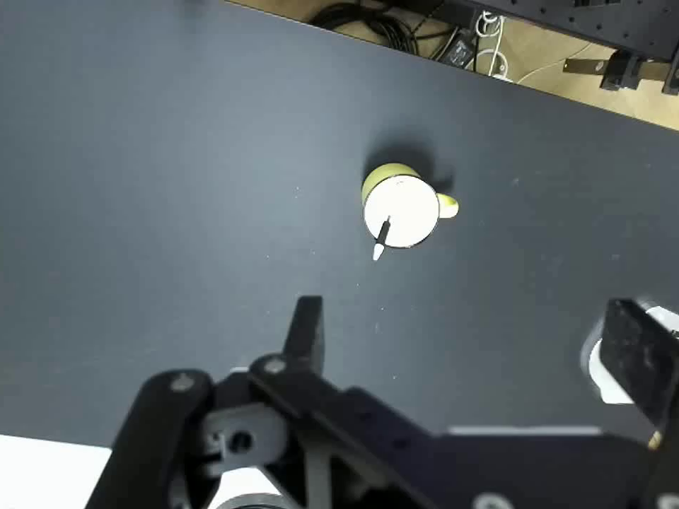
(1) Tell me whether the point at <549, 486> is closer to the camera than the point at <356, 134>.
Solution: Yes
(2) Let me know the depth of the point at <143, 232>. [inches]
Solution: Estimated at 28.4 inches.
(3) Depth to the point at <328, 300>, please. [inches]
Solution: 30.5 inches, roughly.
